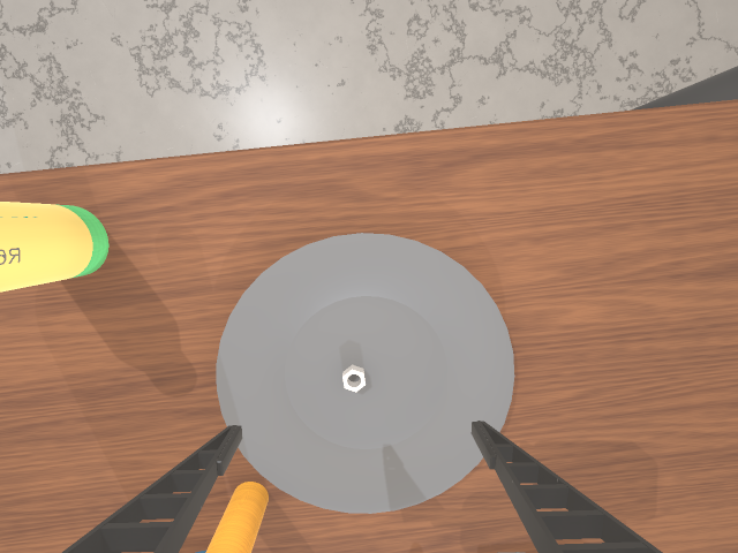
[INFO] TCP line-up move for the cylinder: left: 8.4 cm, then down: 12.7 cm
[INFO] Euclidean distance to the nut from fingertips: 12.1 cm
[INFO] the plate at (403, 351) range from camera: 26.1 cm
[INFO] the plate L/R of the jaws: right
